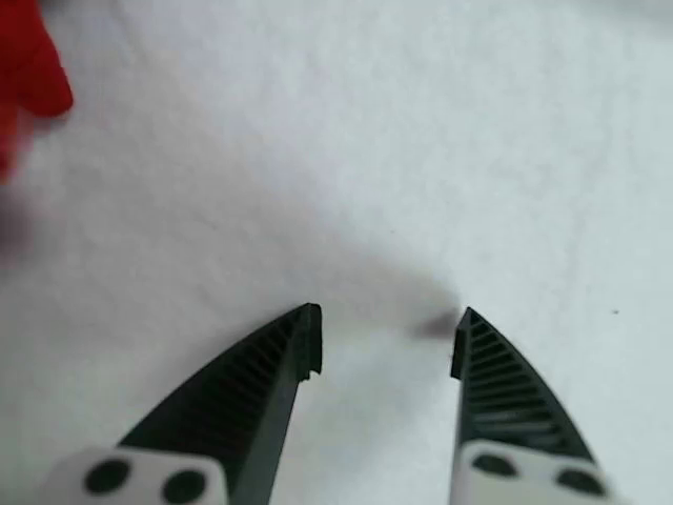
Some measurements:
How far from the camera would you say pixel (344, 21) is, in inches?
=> Estimated at 4.5 inches.
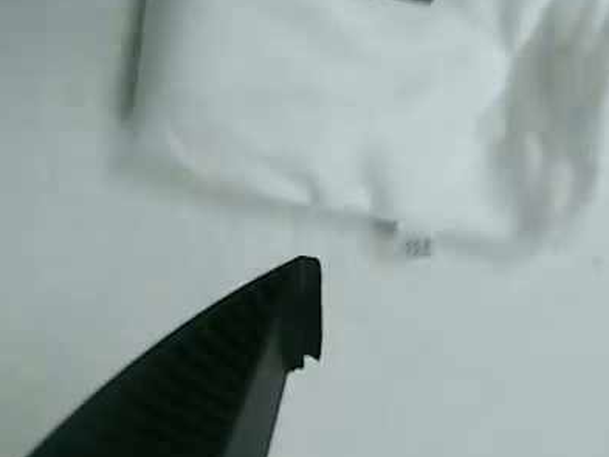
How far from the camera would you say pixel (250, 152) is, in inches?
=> Estimated at 9.2 inches.
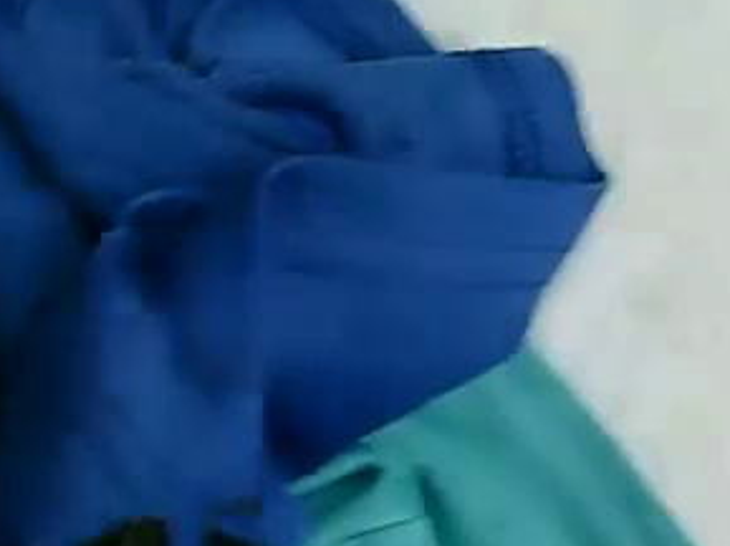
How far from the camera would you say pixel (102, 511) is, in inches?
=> Estimated at 6.3 inches.
